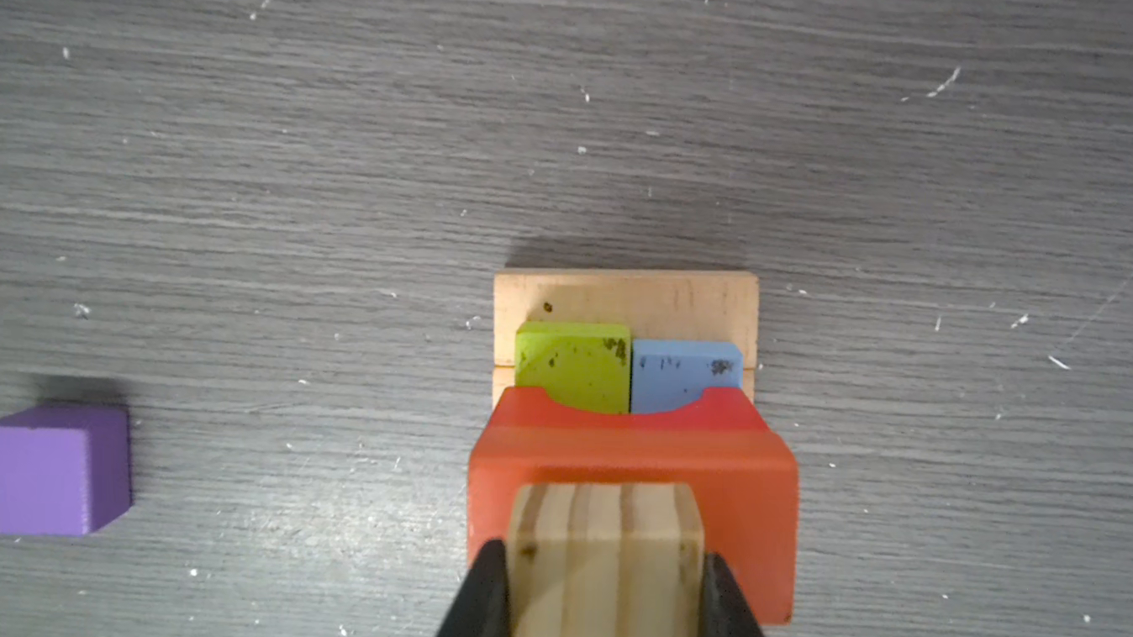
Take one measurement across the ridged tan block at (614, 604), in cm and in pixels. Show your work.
Physical size ≈ 2.7 cm
Edges: (510, 604), (700, 604)
Size in the image = 700 - 510 = 190 px
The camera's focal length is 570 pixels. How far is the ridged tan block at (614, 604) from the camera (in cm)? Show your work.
Distance = focal length × physical size / size in the image = 570 × 2.7 / 190 = 8.1 cm
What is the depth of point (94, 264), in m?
0.17
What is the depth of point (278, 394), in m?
0.17
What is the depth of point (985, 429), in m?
0.17
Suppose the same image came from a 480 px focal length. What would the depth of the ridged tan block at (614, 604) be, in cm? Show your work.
Distance = focal length × physical size / size in the image = 480 × 2.7 / 190 = 6.8 cm
